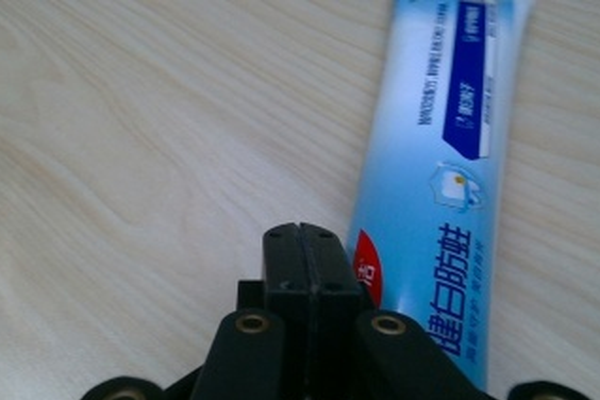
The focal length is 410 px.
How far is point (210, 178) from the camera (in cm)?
15.3
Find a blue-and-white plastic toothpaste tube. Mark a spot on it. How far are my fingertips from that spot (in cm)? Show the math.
Where the fingertips would meet: pixel (288, 250), depth ≈ 11.2 cm
Blue-and-white plastic toothpaste tube: pixel (421, 234), depth ≈ 11.7 cm
Ahead = object depth − fingertip depth = 11.7 − 11.2 = 0.5 cm
Right of the fingertips ≈ 3.8 cm
Down from the fingertips ≈ -0.4 cm
Straight-line distance = √(ahead² + right² + down²) = √(0.5² + 3.8² + (-0.4)²) = 3.9 cm
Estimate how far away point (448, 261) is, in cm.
11.3
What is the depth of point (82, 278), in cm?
13.8
